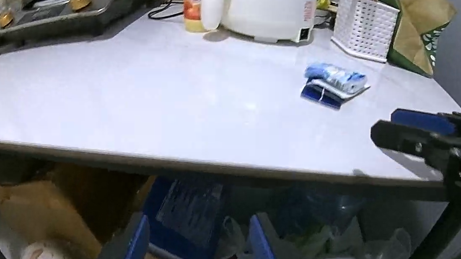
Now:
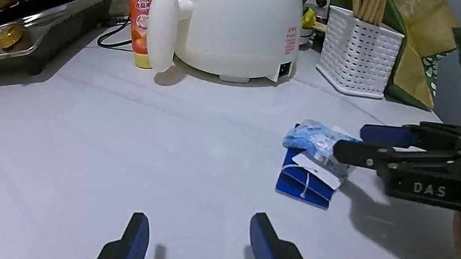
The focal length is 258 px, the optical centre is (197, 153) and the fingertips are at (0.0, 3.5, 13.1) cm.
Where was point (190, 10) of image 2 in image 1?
out of view
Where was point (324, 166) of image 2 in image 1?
[334, 85]
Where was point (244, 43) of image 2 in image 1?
[273, 12]
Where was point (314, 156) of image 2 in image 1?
[326, 79]
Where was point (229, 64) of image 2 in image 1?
[262, 28]
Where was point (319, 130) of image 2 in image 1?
[330, 65]
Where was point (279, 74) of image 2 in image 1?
[300, 37]
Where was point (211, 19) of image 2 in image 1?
out of view
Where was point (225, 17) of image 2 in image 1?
out of view
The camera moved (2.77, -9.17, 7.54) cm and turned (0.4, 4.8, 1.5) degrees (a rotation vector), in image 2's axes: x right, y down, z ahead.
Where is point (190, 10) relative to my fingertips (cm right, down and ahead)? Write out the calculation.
Match in image 1: out of view, so can't triangulate
Estimated depth: about 26.3 cm
Right of the camera: about -0.8 cm
Down from the camera: about -16.3 cm
Offset = (right, down, depth) - fingertips = (-0.8, -16.3, 26.3) - (0.0, 3.5, 13.1) = (-0.8, -19.8, 13.2) cm
Would closing now pinch that exact spot? no
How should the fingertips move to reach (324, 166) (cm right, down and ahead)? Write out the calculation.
Match in image 1: (334, 85)
Lens distortion: too large to triangulate
Estimated depth: about 20.4 cm
Right of the camera: about 11.0 cm
Down from the camera: about 1.1 cm
Offset = (right, down, depth) - fingertips = (11.0, 1.1, 20.4) - (0.0, 3.5, 13.1) = (11.0, -2.4, 7.3) cm
Would closing now pinch that exact spot? no
